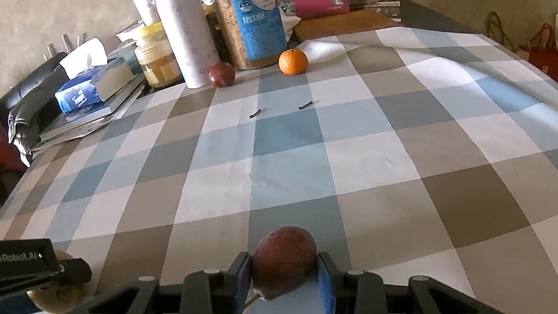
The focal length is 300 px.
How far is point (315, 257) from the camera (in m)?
0.135
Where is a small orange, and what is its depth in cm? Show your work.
Location: (292, 62)
Edge pixels: (278, 62), (308, 62)
Size in pixels = 308 - 278 = 30 px
Actual size ~ 4.0 cm
Depth = focal length * actual size / size in pixels = 300 * 4.0 / 30 = 40.0 cm
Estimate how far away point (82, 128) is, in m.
0.463
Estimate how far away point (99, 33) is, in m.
1.334
